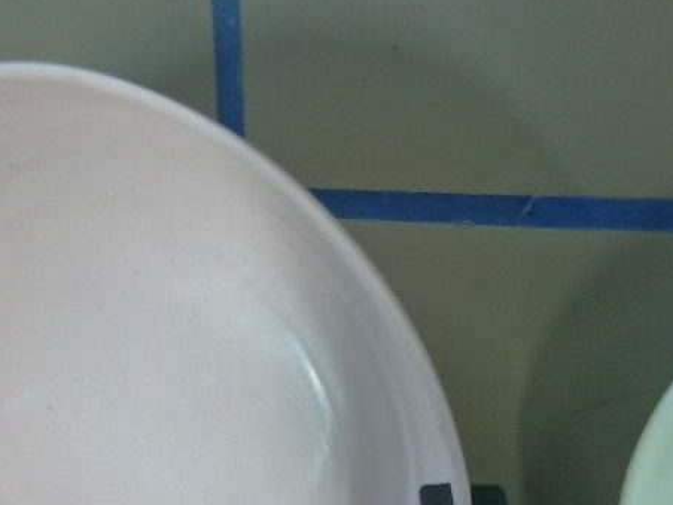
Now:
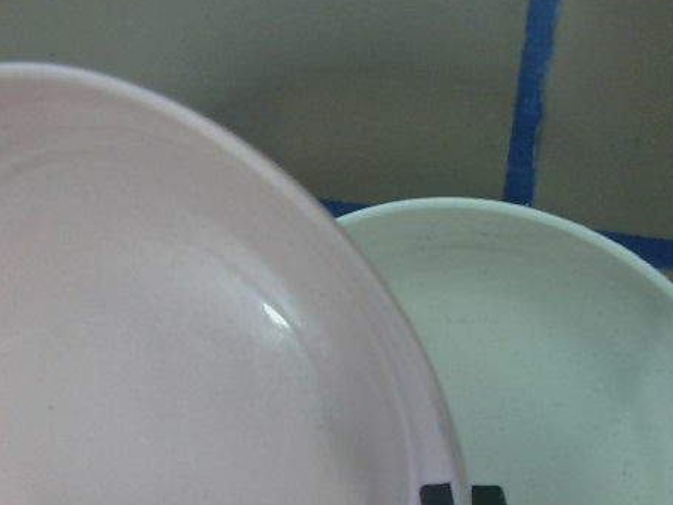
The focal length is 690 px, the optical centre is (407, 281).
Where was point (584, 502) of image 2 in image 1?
out of view
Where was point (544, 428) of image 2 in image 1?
out of view
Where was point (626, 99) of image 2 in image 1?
out of view
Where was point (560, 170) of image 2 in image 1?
out of view
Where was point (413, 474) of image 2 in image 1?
moved
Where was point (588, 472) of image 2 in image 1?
out of view
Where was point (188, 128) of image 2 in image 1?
moved
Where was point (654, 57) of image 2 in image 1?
out of view
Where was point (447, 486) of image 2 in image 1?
on the gripper
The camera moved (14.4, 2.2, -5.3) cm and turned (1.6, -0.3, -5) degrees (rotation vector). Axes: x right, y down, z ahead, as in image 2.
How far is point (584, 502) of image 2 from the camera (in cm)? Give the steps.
In image 1: out of view, so can't triangulate
Estimated depth ≈ 23.9 cm
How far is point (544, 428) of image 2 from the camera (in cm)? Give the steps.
In image 1: out of view, so can't triangulate
Estimated depth ≈ 23.7 cm
